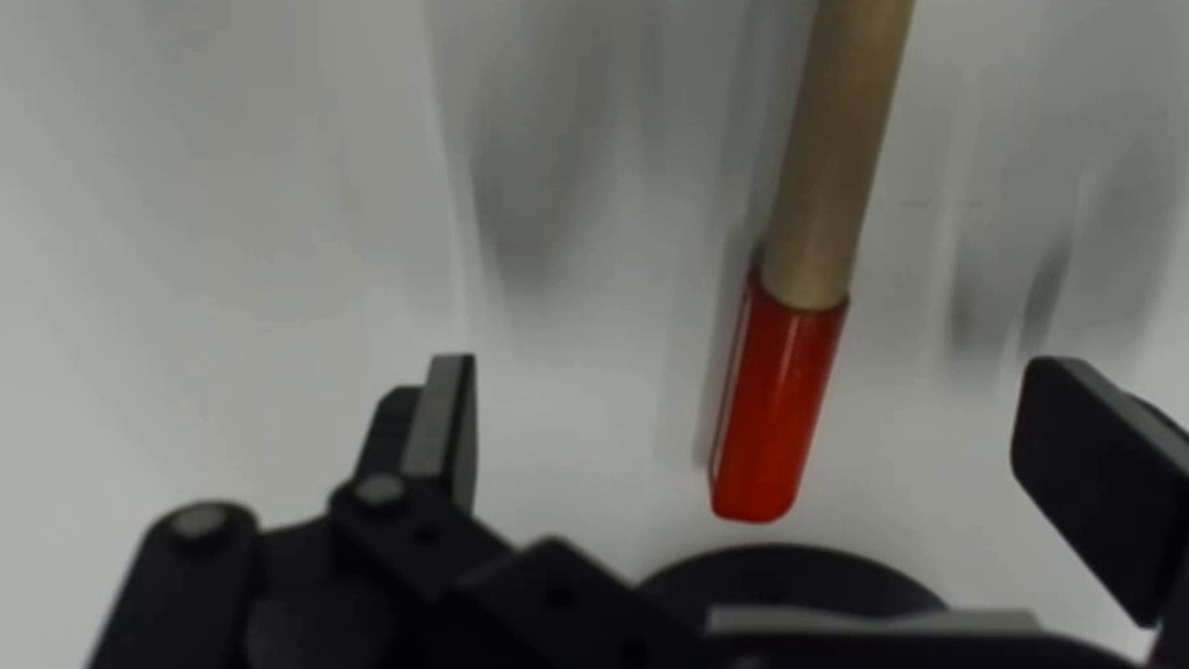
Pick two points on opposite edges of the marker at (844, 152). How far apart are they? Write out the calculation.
True size ≈ 1.3 cm
Edge pixels: (788, 138), (877, 160)
Size in pixels = sqrt((877 - 788)^2 + (160 - 138)^2) = 92 px
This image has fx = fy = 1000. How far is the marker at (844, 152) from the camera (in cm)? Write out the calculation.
Depth = focal length * true size / size in pixels = 1000 * 1.3 / 92 = 14.1 cm
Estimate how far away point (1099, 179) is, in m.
0.158
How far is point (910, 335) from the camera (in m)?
0.177
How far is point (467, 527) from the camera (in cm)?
11.0
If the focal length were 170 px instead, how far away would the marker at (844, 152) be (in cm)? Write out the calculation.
Depth = focal length * true size / size in pixels = 170 * 1.3 / 92 = 2.4 cm
